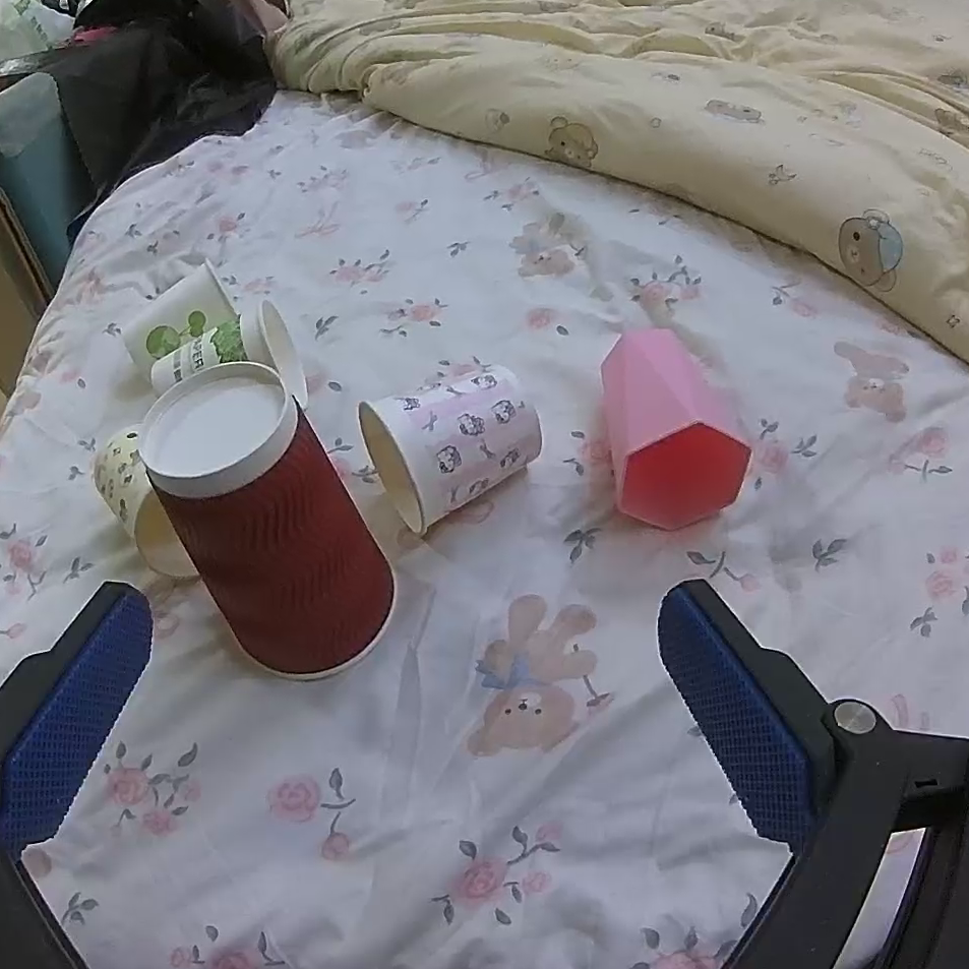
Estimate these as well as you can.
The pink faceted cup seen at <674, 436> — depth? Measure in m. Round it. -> 0.25
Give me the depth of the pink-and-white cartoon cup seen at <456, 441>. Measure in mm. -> 279
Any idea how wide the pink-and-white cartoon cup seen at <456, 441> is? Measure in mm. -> 57
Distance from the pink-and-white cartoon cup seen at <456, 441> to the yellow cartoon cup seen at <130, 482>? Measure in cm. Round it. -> 16
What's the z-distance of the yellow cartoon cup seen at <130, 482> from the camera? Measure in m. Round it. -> 0.29
